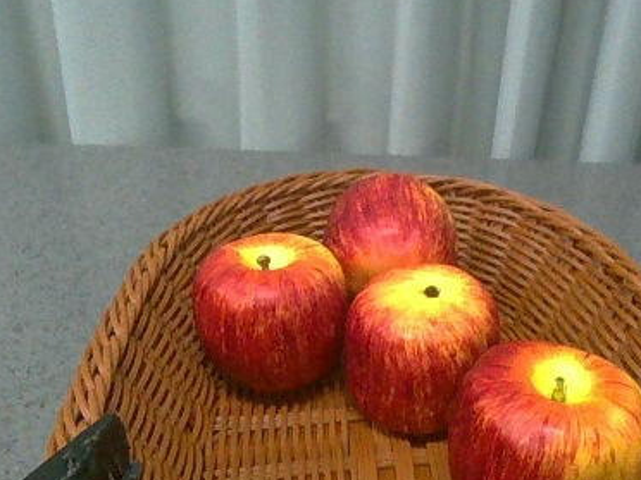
Question: What is the true 3D distance from the apple at column 550, row 448 to the spot at pixel column 624, row 198? Tell me briefly.
Answer: Around 41.5 cm, point to point.

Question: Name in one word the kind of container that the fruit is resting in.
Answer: Basket

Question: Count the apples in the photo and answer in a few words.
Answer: Four apples.

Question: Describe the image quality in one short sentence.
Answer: The image is slightly grainy but reasonably clear.

